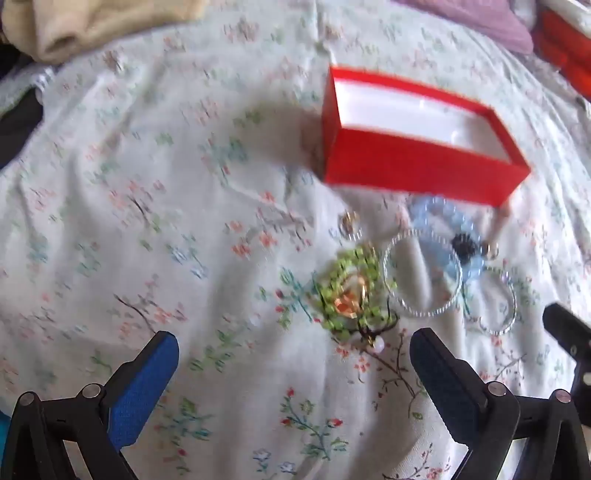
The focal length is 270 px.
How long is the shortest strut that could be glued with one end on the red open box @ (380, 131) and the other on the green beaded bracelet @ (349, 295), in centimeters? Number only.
4.9
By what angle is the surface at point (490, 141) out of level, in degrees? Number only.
9
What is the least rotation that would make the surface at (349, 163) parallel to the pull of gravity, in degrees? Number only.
5
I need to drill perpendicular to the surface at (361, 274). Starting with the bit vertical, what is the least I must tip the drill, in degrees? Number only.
5
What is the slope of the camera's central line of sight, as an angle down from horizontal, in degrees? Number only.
66
